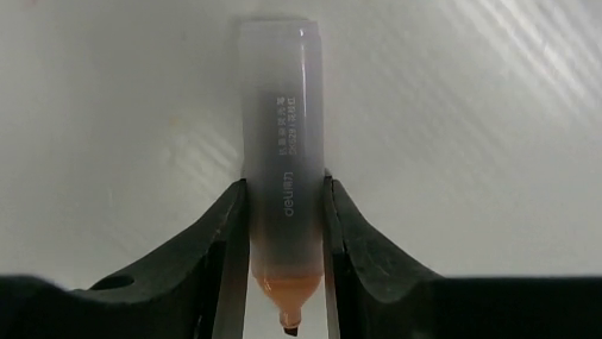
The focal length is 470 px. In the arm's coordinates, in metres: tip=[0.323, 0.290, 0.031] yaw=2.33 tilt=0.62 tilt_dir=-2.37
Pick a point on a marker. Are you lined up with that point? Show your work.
Marker: pixel (282, 150)
Going straight down, the gripper lands at: (287, 190)
Error right in the picture ≈ 0.000 m
Error up in the picture ≈ 0.016 m
Picture right, in the arm's axes = (cos(yaw), sin(yaw)) = (cos(2.33), sin(2.33)) = (-0.688, 0.725)
Picture up, in the arm's axes = (-sin(yaw), cos(yaw)) = (-0.725, -0.688)
Move = error right · picture right + error up · picture up = 0.000 · (-0.688, 0.725) + 0.016 · (-0.725, -0.688) = (-0.012, -0.011) m
Target = tip + move = (0.323, 0.290) + (-0.012, -0.011) = (0.311, 0.279) m
Distance to move = √((-0.012)² + (-0.011)²) = 0.016 m
Lined up (within 0.02 m)? 0.016 < 0.02, so yes
